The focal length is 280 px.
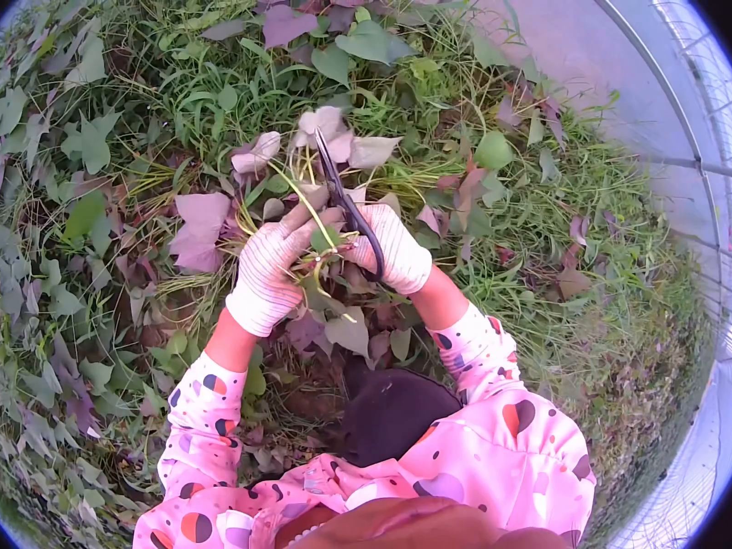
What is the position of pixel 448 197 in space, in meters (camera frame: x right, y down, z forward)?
(0.133, -0.122, 0.428)

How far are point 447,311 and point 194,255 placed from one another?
1.206 feet

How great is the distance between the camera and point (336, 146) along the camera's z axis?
38.0cm

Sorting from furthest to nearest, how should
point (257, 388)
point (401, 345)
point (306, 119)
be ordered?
point (401, 345) → point (257, 388) → point (306, 119)

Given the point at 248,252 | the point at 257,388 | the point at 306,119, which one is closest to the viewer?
the point at 248,252

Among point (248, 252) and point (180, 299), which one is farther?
point (180, 299)

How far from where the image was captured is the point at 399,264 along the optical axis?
288mm

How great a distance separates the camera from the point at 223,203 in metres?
0.359

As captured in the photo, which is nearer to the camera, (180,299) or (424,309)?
(424,309)

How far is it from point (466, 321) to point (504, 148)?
0.306m

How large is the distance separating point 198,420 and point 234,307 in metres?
0.160

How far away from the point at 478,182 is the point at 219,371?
44.9cm

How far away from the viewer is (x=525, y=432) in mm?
130

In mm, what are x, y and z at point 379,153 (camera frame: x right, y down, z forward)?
(23, -184, 403)

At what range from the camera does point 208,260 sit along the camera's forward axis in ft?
1.235

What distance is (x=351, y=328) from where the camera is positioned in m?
0.399

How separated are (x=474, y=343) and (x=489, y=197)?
245 millimetres

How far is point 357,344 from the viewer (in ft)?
1.341

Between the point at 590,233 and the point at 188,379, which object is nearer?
the point at 188,379

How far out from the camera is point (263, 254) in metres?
0.259

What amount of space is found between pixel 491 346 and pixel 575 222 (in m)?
0.357

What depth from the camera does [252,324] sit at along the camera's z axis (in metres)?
0.281

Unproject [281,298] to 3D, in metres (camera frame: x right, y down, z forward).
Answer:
(-0.087, 0.025, 0.281)
